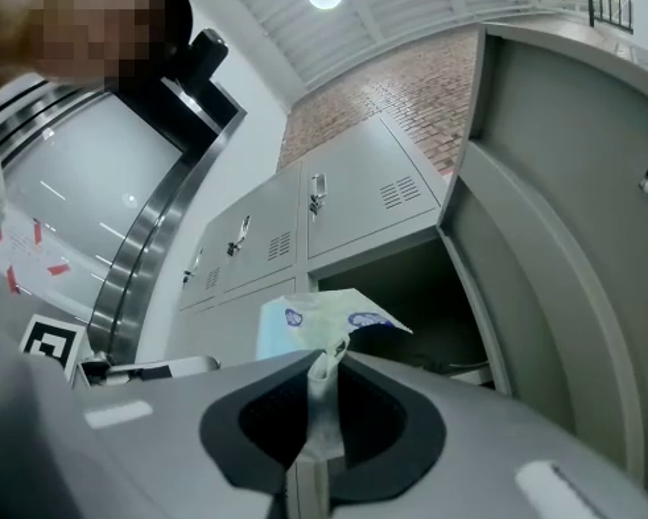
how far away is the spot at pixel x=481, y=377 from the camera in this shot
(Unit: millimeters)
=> Depth: 198 mm.
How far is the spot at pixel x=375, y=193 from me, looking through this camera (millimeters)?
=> I'd estimate 373 mm.
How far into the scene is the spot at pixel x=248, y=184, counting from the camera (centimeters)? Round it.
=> Approximately 133 cm.
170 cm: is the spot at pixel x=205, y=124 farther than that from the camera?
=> No
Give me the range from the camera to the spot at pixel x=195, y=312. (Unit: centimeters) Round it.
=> 54 cm, roughly.
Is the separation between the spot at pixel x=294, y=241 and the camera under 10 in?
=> No
